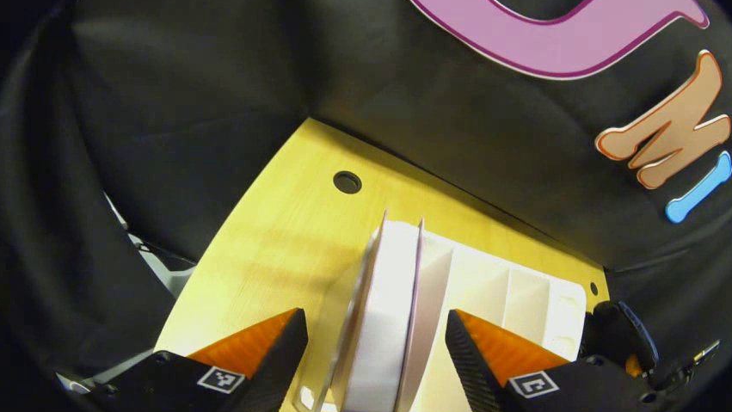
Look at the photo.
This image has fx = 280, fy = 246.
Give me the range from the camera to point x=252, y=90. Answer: 37.0 cm.
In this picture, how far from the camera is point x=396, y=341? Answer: 14.0 cm.
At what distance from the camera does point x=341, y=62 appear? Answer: 32.0 cm.
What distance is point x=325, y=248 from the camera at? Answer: 37.9 cm.
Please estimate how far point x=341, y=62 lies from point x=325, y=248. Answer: 29.0 cm.
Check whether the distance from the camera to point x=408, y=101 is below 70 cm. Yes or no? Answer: Yes.
